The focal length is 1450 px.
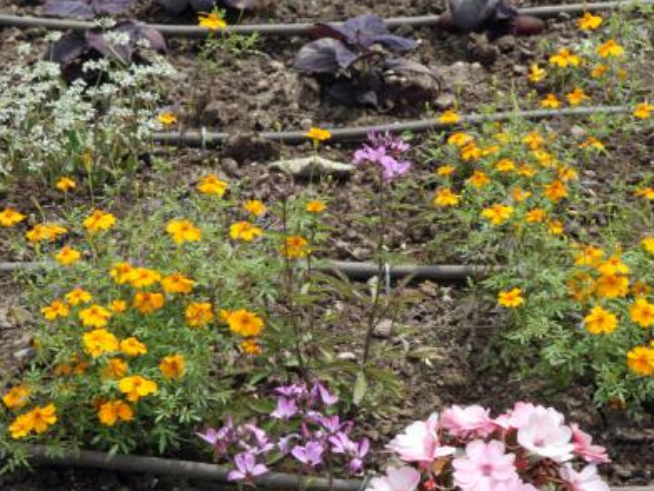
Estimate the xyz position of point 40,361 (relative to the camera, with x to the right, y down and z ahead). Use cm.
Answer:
(-68, 27, 341)

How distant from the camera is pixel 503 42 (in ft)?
15.7

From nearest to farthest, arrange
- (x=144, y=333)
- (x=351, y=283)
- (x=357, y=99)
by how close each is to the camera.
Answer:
(x=144, y=333), (x=351, y=283), (x=357, y=99)

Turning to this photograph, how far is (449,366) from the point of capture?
3.58 meters

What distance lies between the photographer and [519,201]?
366cm

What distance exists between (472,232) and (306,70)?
1099 mm

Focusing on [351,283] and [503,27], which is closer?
[351,283]

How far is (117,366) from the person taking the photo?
3113mm

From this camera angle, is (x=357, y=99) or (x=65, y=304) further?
(x=357, y=99)

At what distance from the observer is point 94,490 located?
328 cm

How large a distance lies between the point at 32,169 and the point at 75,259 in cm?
91

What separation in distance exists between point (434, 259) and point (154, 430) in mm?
1036

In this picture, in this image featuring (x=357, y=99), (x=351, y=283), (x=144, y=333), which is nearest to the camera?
(x=144, y=333)

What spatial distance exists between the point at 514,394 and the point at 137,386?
0.95 m

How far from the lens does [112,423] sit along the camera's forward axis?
3128 millimetres

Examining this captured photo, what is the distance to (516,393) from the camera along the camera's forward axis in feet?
11.4

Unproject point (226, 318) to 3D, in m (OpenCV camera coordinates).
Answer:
(-0.23, 0.16, 3.28)

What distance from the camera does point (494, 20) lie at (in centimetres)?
481

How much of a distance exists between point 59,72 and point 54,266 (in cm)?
110

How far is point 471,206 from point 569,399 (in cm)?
68

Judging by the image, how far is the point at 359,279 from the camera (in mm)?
3856

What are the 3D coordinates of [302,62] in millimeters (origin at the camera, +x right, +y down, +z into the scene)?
(-76, -575, 4557)

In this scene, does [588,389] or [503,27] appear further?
[503,27]
